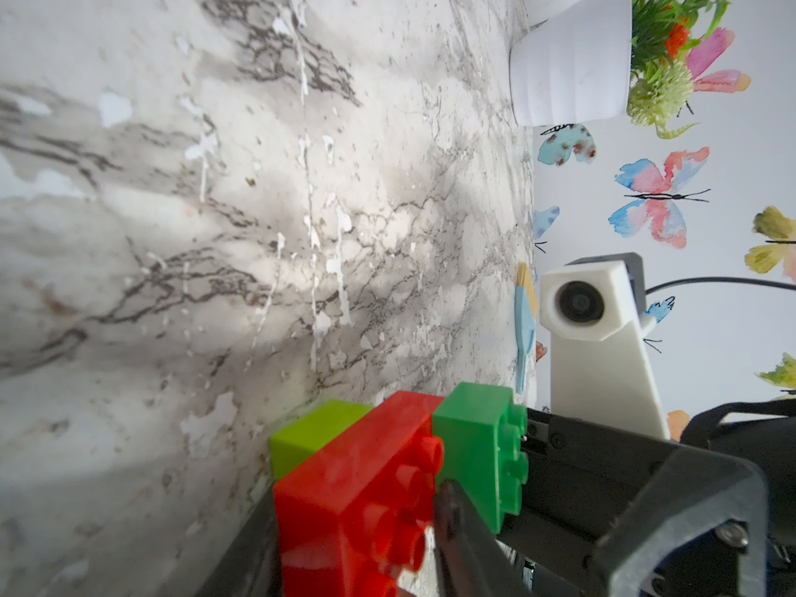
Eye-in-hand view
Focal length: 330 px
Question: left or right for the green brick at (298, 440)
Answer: left

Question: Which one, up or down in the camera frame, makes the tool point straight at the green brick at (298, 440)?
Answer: up

